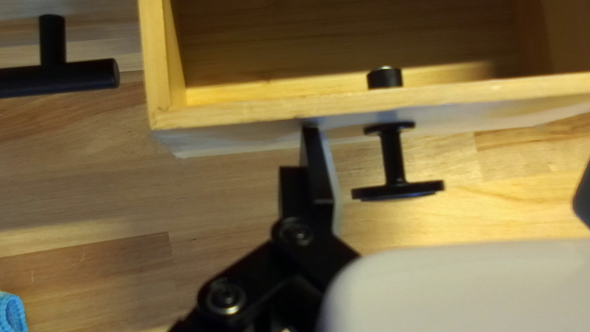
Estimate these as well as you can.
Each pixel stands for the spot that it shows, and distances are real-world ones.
<question>How far is it from pixel (475,213) over to pixel (394,240)?</question>
<answer>About 5.4 cm</answer>
<question>Depth-wise, pixel (11,299) or pixel (394,240): which comes first?</question>
<answer>Pixel (11,299)</answer>
<question>Which one's further back, pixel (391,309) or pixel (304,211)?</question>
<answer>Pixel (304,211)</answer>
<question>Depth of pixel (70,242) from the viewer?</question>
<answer>About 26.0 cm</answer>
